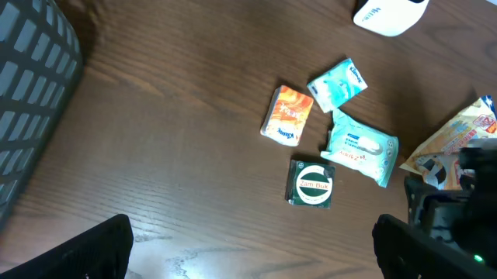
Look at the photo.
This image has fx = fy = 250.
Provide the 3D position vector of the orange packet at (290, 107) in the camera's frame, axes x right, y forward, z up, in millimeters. (56, 351, 46)
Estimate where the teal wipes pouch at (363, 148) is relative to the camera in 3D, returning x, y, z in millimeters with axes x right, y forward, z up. (165, 370, -12)
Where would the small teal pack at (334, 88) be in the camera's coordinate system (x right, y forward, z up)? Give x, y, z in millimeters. (122, 367, 75)
